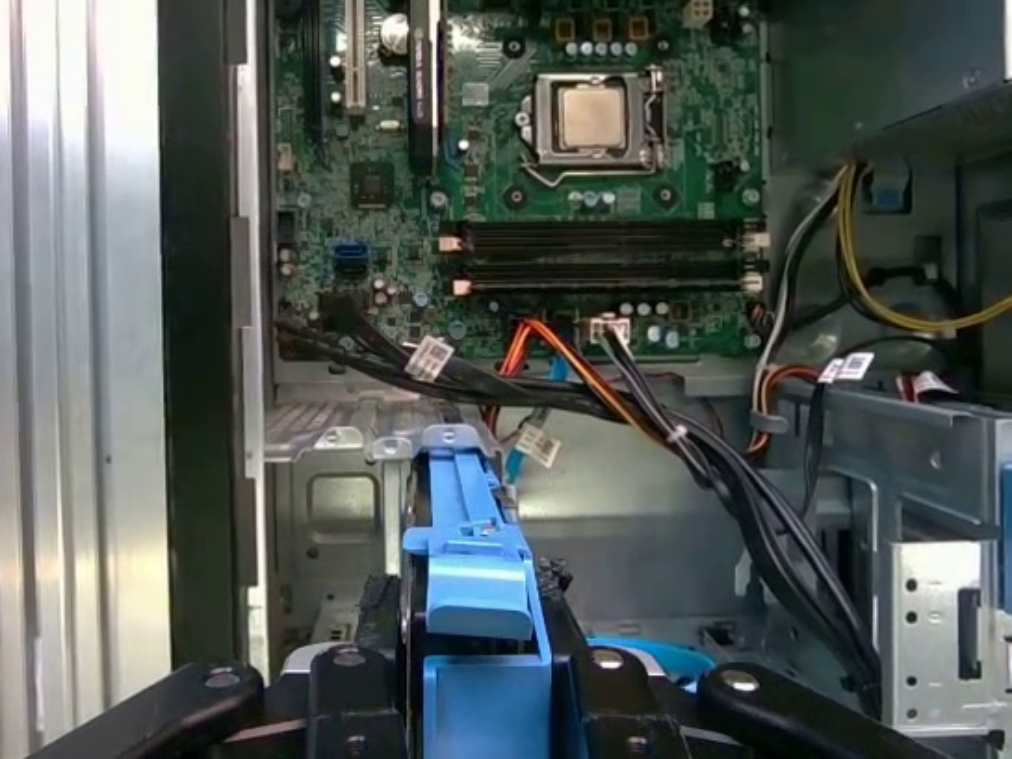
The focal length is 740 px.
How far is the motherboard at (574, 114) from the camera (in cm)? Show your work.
Actual size: about 24.5 cm
Edges: (273, 114), (760, 114)
Size in pixels = 760 - 273 = 487 px
Distance from the camera = focal length * actual size / size in pixels = 740 * 24.5 / 487 = 37.2 cm
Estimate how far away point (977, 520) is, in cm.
23.4
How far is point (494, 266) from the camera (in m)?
0.355
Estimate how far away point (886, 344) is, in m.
0.376
